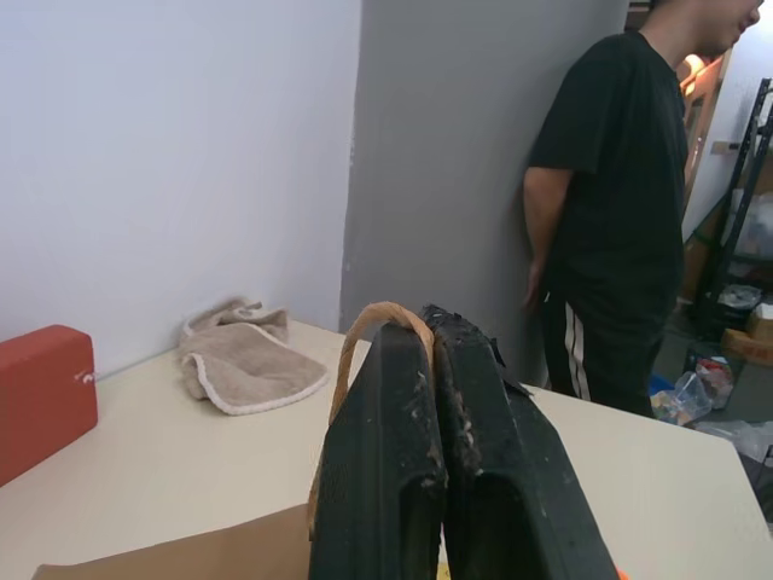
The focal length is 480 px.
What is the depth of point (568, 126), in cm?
84.9
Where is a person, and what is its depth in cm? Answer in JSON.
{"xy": [604, 206], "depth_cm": 87.8}
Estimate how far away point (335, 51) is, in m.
0.881
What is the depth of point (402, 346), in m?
0.077
